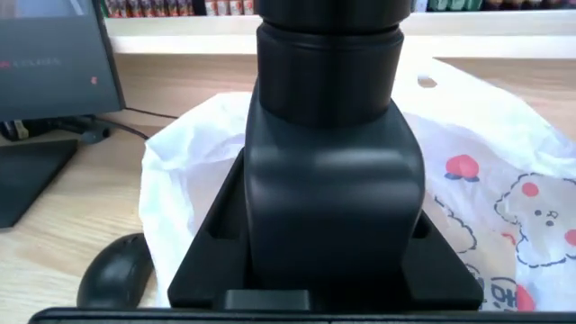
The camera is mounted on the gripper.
1. depth from camera for the spot at pixel <292, 173>
about 0.059 meters
2. depth from camera for the spot at pixel <526, 50>
about 0.293 meters
3. depth from camera for the spot at pixel <214, 151>
about 0.235 meters
4. depth from camera for the spot at pixel <49, 62>
about 0.313 meters
5. depth from camera for the spot at pixel <22, 206>
about 0.353 meters
6. depth from camera for the spot at pixel <101, 162>
about 0.439 meters
